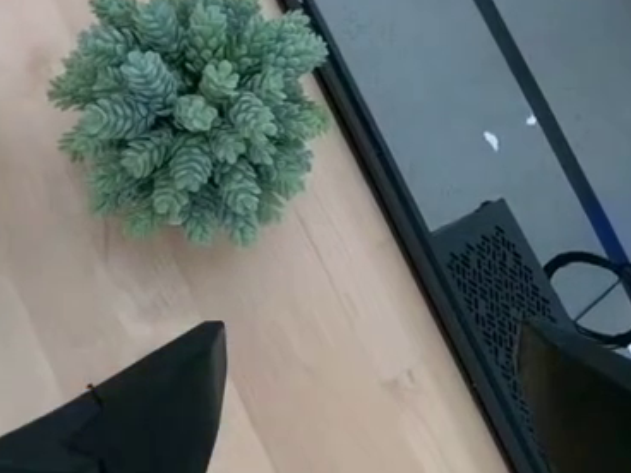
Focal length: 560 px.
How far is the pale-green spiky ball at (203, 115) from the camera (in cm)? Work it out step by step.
Real size ≈ 13.1 cm
Edges: (87, 29), (302, 188)
Size in pixels = sqrt((302 - 87)^2 + (188 - 29)^2) = 267 px
Depth = focal length * real size / size in pixels = 560 * 13.1 / 267 = 27.5 cm
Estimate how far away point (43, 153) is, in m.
0.359
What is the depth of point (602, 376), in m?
0.078
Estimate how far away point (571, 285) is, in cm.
155.8
